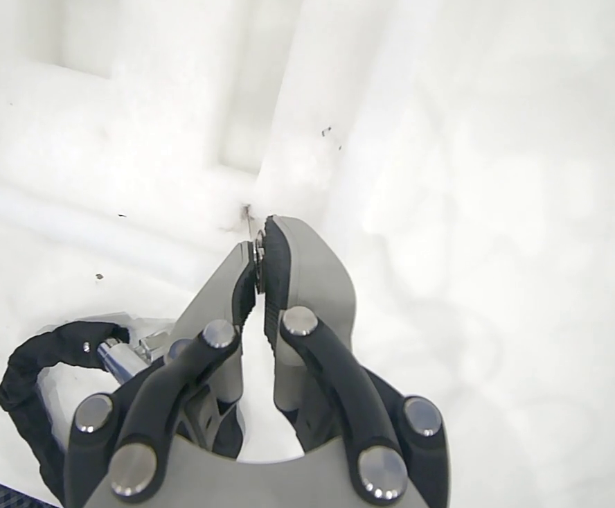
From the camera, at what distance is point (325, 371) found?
0.073 metres

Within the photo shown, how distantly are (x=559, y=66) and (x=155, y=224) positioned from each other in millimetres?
201

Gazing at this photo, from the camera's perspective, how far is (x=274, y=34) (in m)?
0.127

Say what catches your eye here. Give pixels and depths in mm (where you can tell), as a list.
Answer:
- white foam tray (165, 125): 136 mm
- key (260, 267)
- lock (21, 388): 216 mm

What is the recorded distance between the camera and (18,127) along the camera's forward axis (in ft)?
0.450

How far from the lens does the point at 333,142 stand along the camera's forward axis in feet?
0.466

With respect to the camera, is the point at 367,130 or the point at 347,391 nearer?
the point at 347,391

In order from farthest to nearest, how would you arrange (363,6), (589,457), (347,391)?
(589,457), (363,6), (347,391)

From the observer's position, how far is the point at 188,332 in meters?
0.088

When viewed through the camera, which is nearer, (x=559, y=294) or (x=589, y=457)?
(x=559, y=294)

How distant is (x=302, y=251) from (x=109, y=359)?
6.58 inches

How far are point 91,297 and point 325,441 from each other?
0.204 meters

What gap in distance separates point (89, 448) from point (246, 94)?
133 mm

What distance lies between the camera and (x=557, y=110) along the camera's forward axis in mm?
155

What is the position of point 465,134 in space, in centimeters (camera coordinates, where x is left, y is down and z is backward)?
(-7.4, -5.7, -16.1)

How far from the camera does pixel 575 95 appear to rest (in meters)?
0.152

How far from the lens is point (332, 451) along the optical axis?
64 millimetres

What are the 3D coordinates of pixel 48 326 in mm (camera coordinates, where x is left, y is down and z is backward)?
(191, 54, -220)
